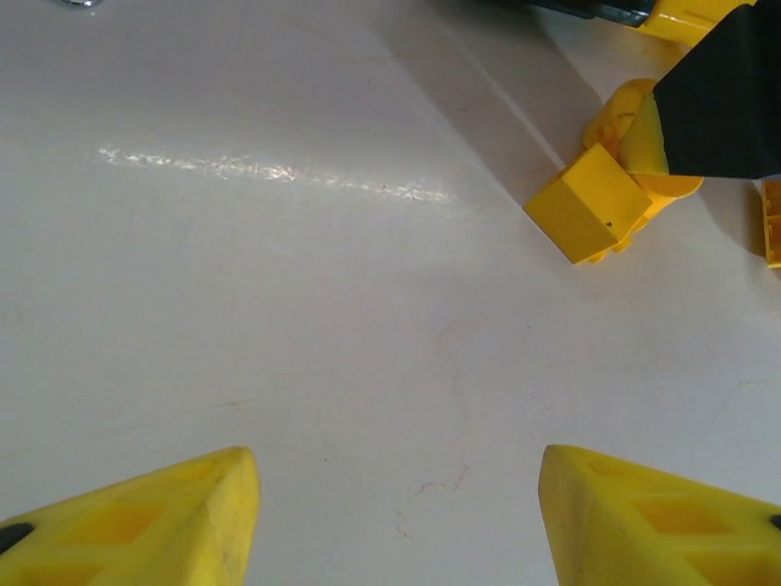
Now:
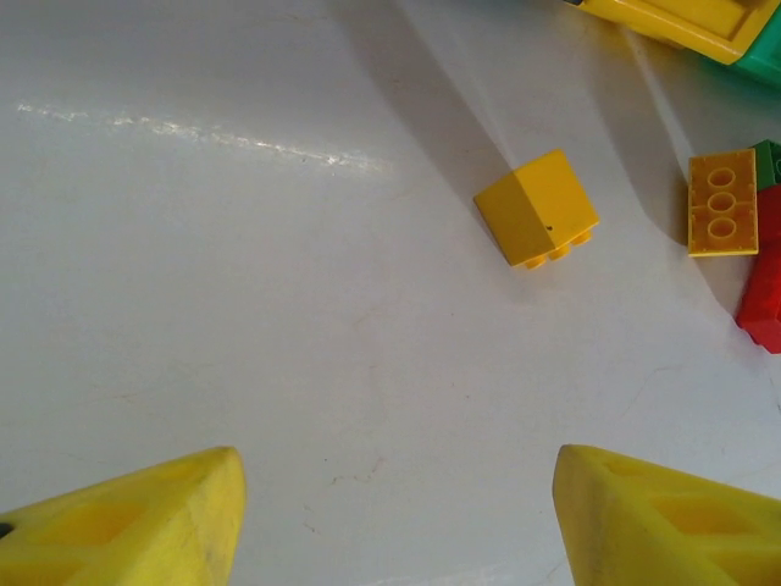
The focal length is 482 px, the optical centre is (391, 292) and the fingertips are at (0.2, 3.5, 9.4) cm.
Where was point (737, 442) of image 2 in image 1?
out of view
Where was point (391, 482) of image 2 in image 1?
[477, 491]
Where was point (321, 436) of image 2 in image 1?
[409, 445]
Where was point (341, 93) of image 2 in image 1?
[413, 123]
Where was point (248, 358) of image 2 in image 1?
[339, 370]
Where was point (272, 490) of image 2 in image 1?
[366, 496]
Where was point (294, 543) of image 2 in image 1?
[388, 548]
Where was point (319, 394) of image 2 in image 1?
[406, 405]
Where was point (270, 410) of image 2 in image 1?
[361, 420]
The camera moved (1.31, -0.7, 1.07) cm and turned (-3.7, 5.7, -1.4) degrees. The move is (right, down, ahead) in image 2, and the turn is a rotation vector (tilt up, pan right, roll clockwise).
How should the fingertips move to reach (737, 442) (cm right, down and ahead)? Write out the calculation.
Same point in image 1: out of view, so can't triangulate
Depth by eye ≈ 26.6 cm
Right of the camera ≈ 19.4 cm
Down from the camera ≈ 8.4 cm
From the fingertips = (right, down, depth) - fingertips = (19.4, 8.4, 26.6) - (0.2, 3.5, 9.4) = (19.2, 4.9, 17.2) cm
Between the fingers? no
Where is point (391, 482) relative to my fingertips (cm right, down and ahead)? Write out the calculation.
Same point in image 1: (477, 491)
Lens distortion: small
Corrected for the turn = (477, 491) rotated by (3.7, -5.7, 1.4) degrees = (422, 455)
Disparity in x = 422 - 391 = 31 px
Pixels from centre = 422 - 391 = 31 px
Depth = (focal length × move right - pixels from centre × move ahead) / disparity = (482 × 1.31 - 31 × 1.07) / 31 = (631.42 - 33.17) / 31 = 598.25 / 31 = 19.3 cm
Right of the camera = (x - centre x) × depth / focal length = (391 - 391) × 19.3 / 482 = 0.0 cm
Down from the camera = (y - centre y) × depth / focal length = (482 - 292) × 19.3 / 482 = 7.6 cm
From the fingertips = (right, down, depth) - fingertips = (0.0, 7.6, 19.3) - (0.2, 3.5, 9.4) = (-0.2, 4.1, 9.9) cm
Between the fingers? no
